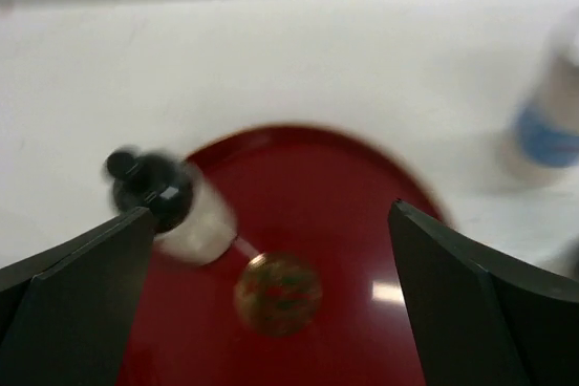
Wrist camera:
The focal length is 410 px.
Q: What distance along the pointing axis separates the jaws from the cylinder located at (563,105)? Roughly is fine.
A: I'd say 11 centimetres.
